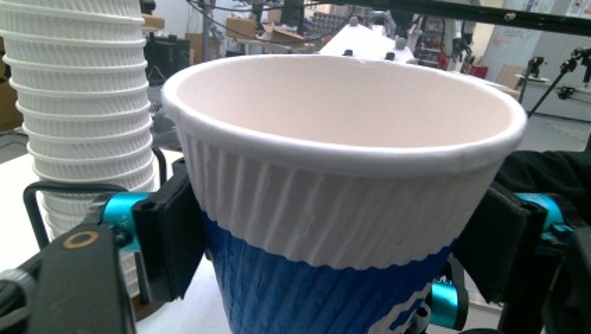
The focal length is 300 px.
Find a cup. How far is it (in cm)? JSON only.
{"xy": [343, 163], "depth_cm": 4.6}
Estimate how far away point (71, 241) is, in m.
0.063
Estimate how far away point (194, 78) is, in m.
0.082
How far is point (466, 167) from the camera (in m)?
0.048
